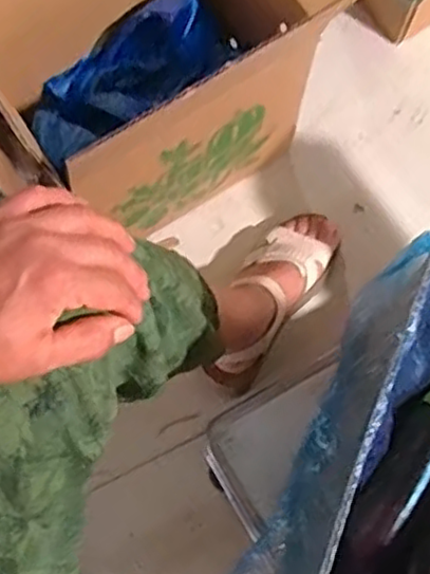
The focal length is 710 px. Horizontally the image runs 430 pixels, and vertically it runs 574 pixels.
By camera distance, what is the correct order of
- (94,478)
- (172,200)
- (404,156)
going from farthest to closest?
(404,156), (172,200), (94,478)

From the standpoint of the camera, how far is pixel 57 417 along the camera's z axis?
0.417 metres

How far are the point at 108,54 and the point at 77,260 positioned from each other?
0.587 meters

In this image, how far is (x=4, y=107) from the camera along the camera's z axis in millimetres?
898

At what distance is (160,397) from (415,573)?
0.407 metres

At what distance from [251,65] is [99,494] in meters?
0.505

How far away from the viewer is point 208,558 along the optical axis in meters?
0.816

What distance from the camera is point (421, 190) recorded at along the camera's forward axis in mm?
1014

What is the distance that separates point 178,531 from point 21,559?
42.3cm

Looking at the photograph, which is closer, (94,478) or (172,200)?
(94,478)

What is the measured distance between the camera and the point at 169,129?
72.8 cm

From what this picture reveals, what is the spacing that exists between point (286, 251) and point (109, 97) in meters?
0.288

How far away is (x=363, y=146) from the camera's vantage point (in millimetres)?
1038

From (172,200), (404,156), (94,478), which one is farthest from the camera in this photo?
(404,156)

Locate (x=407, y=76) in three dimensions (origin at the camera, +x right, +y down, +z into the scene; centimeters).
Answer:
(26.9, -28.8, 106.0)

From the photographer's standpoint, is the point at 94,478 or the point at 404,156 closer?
the point at 94,478

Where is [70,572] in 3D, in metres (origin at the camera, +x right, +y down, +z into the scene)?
(-0.108, 0.212, 0.501)

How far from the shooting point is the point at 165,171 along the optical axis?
0.836 m

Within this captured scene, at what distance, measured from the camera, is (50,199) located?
0.426 metres

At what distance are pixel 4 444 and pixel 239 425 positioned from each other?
404 millimetres

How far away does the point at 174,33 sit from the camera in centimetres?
88.2

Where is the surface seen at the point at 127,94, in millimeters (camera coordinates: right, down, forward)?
(-110, -231, 917)
